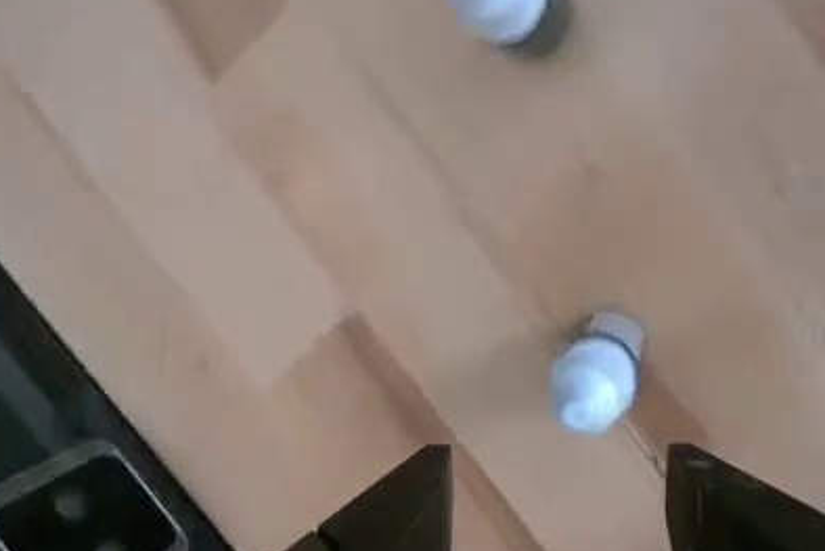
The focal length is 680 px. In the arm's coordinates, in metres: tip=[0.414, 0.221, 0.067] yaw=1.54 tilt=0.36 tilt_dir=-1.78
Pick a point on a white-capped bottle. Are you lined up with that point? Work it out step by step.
White-capped bottle: pixel (597, 380)
Where the gripper would land: (598, 416)
Offset right in the image ≈ -0.001 m
Offset up in the image ≈ 0.007 m
Image right, in the arm's axes = (cos(yaw), sin(yaw)) = (cos(1.54), sin(1.54)) = (0.031, 1.000)
Image up, in the arm's axes = (-sin(yaw), cos(yaw)) = (-1.000, 0.031)
Move = offset right × image right + offset up × image up = -0.001 × (0.031, 1.000) + 0.007 × (-1.000, 0.031) = (-0.007, -0.001) m
New position = tip + move = (0.414, 0.221) + (-0.007, -0.001) = (0.407, 0.220) m
Distance to move = √((-0.007)² + (-0.001)²) = 0.007 m
Lined up (within 0.02 m)? 0.007 < 0.02, so yes
